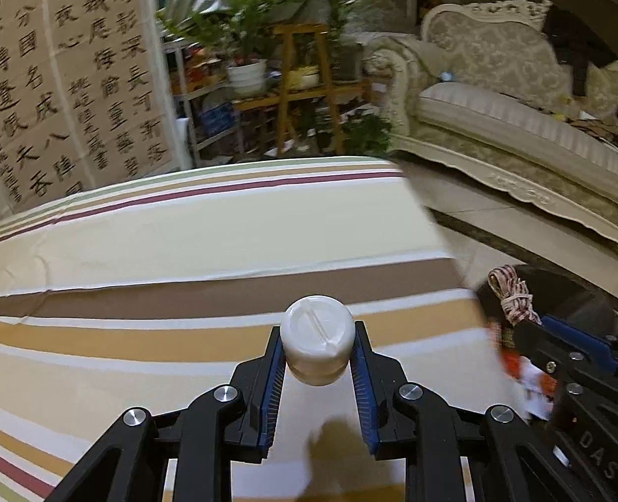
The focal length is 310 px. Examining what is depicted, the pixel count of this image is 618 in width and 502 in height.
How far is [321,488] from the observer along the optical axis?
0.106 m

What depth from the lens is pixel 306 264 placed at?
209mm

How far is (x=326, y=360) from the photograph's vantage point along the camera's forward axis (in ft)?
0.303

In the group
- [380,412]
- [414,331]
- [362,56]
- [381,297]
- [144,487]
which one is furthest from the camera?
[362,56]

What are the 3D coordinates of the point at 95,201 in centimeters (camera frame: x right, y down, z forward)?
(-26.1, -6.2, 30.2)

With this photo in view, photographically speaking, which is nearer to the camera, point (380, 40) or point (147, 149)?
point (147, 149)

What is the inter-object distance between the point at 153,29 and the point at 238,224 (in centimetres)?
89.5

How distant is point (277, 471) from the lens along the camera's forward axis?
4.45 inches

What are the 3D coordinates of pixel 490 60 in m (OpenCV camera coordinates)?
(1.089, -1.174, 1.340)

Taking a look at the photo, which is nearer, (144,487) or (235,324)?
(144,487)

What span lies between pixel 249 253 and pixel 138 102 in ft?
2.858

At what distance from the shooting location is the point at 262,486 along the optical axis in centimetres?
10.7

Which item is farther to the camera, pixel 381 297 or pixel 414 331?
pixel 381 297

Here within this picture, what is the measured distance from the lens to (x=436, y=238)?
223 mm

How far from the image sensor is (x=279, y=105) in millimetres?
1053

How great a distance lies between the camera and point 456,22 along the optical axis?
1.368 m

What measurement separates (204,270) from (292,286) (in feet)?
0.218

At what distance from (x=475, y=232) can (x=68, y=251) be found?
1.335 metres

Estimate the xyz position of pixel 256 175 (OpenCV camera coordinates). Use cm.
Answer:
(-5.5, -7.9, 30.8)

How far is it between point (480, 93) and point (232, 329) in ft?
5.224

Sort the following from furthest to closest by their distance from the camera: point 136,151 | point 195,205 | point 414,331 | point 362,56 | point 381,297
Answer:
point 362,56
point 136,151
point 195,205
point 381,297
point 414,331

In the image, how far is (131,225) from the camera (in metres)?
0.260

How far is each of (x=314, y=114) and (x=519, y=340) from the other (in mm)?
1275
